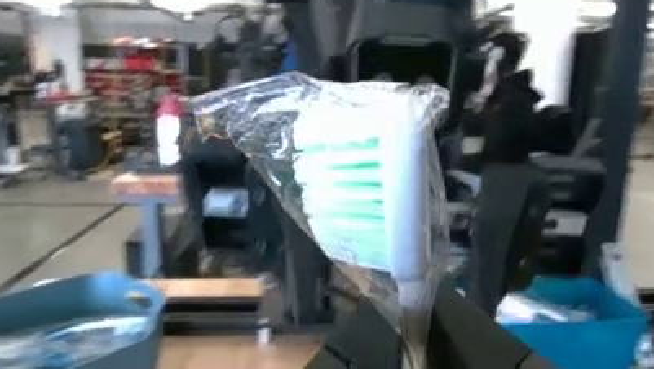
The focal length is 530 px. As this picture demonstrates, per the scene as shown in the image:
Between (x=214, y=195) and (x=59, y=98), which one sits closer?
(x=214, y=195)

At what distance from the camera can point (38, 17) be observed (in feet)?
16.829

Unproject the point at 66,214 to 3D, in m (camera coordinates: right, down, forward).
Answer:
(-2.232, 0.267, 4.666)

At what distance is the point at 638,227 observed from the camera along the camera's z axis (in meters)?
3.817

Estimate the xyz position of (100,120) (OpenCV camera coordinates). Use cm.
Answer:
(-219.8, -61.8, 534.7)

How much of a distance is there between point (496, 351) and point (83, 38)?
18.890 ft

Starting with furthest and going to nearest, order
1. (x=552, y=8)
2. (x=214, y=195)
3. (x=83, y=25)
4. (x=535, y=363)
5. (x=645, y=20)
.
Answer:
1. (x=83, y=25)
2. (x=552, y=8)
3. (x=645, y=20)
4. (x=214, y=195)
5. (x=535, y=363)

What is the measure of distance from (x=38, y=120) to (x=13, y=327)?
5.426 m

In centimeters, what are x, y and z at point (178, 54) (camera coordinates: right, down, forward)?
(-140.9, -123.3, 525.8)

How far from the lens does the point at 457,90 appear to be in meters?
0.251

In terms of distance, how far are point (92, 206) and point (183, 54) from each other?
166.5 cm

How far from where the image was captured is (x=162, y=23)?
5177mm

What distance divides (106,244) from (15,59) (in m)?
2.419

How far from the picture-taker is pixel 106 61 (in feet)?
17.153

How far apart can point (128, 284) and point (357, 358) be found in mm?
594

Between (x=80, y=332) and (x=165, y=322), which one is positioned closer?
(x=80, y=332)

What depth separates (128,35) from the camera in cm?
518.5

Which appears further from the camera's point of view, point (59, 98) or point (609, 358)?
point (59, 98)

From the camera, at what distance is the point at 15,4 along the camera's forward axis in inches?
199.05

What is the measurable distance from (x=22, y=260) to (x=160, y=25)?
261.9 centimetres

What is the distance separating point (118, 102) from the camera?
5322 millimetres

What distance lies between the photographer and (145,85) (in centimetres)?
530.7

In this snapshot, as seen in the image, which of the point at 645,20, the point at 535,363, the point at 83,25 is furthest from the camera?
the point at 83,25
